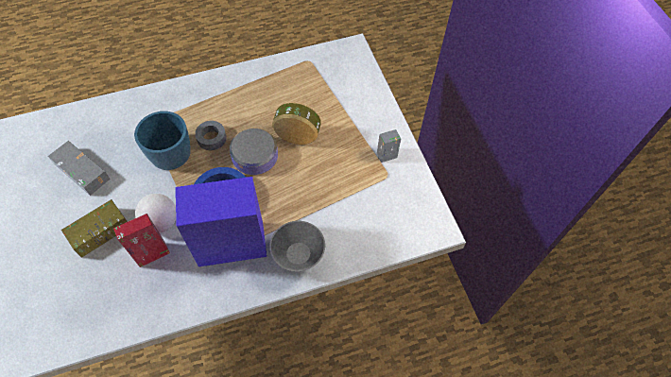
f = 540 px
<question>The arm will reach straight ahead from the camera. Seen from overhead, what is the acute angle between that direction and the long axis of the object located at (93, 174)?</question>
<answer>52°</answer>
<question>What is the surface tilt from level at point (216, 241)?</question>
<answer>90°</answer>
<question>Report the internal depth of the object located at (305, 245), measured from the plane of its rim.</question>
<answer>1.3 inches</answer>
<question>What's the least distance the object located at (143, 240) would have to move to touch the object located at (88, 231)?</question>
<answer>2.1 inches</answer>
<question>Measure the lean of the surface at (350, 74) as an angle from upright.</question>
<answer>90°</answer>
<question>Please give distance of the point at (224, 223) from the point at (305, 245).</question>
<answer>7.1 inches</answer>
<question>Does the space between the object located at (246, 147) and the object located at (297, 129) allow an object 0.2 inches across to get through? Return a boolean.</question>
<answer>true</answer>
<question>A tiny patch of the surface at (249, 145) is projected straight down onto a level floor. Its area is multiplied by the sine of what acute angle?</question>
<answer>90°</answer>
